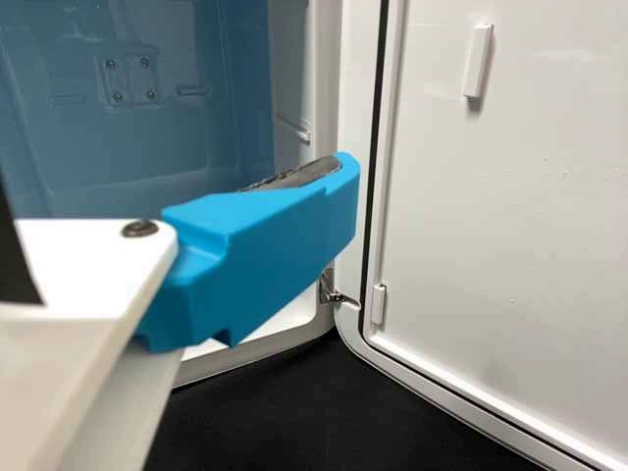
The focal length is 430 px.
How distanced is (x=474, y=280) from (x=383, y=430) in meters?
0.133

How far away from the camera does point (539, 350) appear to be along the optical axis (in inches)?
10.20

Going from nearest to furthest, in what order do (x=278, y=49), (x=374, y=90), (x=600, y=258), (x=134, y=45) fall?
(x=600, y=258), (x=374, y=90), (x=278, y=49), (x=134, y=45)

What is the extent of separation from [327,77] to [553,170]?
14.2 cm

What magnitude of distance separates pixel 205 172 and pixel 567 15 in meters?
0.357

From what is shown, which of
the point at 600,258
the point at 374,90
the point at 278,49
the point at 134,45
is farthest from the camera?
the point at 134,45

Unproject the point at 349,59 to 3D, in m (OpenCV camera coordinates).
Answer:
(0.024, -0.111, 0.268)

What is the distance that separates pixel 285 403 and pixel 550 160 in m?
0.249

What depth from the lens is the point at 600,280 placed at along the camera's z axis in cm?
22.3

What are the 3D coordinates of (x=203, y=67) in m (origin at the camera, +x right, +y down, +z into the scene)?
(-0.102, -0.161, 0.409)

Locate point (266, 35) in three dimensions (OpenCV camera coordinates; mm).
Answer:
(-33, -150, 320)

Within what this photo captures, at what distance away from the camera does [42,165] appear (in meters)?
0.392

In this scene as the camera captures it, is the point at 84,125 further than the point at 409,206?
Yes

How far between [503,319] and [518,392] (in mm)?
53

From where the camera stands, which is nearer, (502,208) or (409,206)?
(502,208)

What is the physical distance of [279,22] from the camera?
0.294 metres

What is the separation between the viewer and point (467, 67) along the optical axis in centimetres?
22.8

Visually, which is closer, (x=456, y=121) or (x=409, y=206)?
(x=456, y=121)

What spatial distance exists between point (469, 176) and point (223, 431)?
0.806ft

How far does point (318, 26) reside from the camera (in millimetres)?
258

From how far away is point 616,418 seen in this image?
24.2cm

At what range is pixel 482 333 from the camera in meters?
0.282

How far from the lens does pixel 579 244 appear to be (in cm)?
22.4
